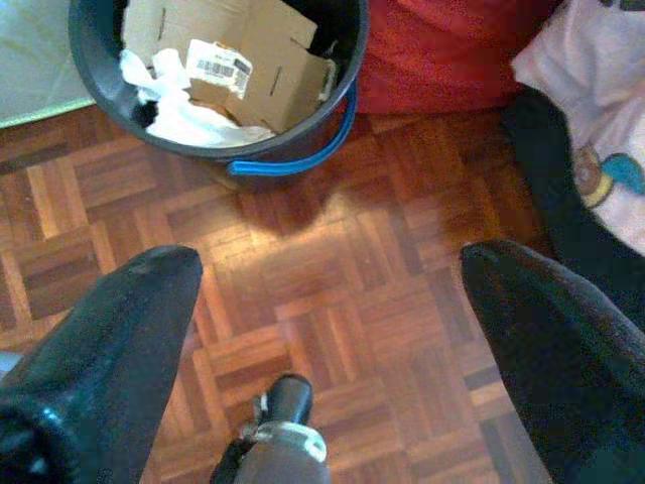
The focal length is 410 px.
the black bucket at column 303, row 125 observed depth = 409 millimetres
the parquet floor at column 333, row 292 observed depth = 649 millimetres
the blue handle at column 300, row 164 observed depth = 478 millimetres
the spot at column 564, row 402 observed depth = 68 millimetres
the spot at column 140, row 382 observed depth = 69 millimetres
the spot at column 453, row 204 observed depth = 667 millimetres
